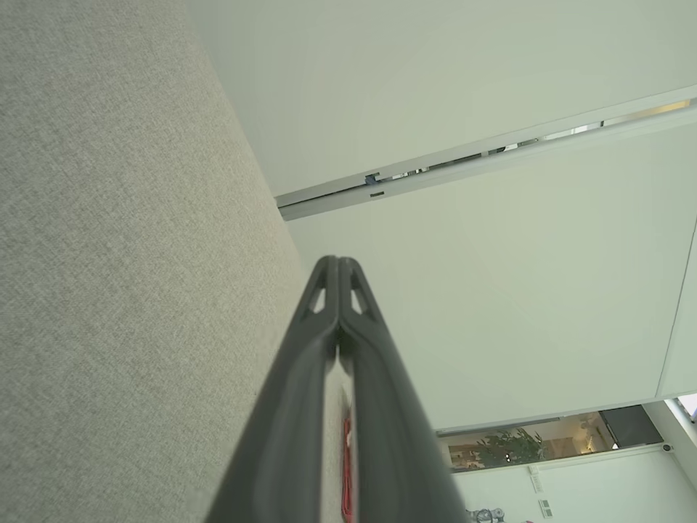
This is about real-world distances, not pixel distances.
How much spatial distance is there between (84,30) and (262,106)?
54.6cm

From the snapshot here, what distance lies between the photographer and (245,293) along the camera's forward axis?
12.66 inches

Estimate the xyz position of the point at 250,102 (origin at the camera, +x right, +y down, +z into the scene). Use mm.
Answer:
(-201, -327, 705)

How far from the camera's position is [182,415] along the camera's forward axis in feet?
0.720

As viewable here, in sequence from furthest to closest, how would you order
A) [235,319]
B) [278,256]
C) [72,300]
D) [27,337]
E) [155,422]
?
[278,256]
[235,319]
[155,422]
[72,300]
[27,337]

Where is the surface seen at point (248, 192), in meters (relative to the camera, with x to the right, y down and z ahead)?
(-0.107, -0.074, 0.375)

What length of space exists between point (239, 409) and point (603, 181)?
0.828m

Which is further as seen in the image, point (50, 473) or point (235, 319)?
point (235, 319)

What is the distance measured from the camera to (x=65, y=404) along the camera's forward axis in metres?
0.153

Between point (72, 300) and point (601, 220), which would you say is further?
point (601, 220)

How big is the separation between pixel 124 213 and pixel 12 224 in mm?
62

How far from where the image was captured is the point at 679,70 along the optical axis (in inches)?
24.66

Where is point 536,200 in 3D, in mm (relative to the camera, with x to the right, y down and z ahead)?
(413, -136, 803)

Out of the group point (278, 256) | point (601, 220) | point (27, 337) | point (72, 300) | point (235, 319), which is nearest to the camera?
point (27, 337)

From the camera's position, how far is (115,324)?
0.183 meters

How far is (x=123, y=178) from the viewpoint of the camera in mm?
203

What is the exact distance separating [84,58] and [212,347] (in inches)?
7.99

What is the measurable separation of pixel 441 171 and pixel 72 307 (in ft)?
2.422

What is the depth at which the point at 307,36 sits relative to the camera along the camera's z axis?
0.639m

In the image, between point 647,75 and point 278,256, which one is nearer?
point 278,256

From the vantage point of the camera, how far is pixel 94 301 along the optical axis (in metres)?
0.173

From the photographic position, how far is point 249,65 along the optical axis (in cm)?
66.5

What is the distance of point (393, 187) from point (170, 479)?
704 millimetres
